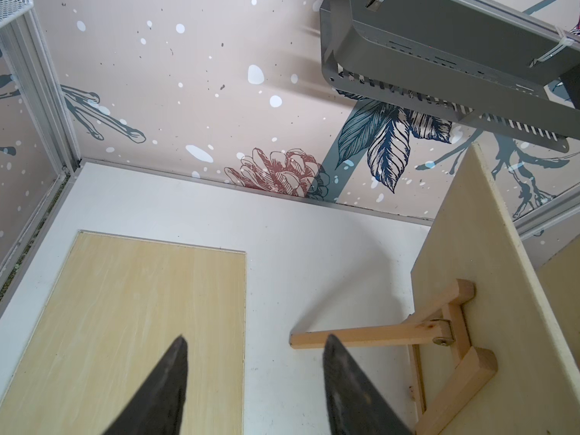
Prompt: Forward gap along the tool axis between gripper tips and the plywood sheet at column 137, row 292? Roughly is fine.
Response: 246 millimeters.

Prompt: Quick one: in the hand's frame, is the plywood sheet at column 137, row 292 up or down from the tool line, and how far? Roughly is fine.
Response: Down 223 millimeters.

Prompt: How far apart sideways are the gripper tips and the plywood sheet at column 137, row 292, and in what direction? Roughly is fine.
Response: Left 188 millimeters.

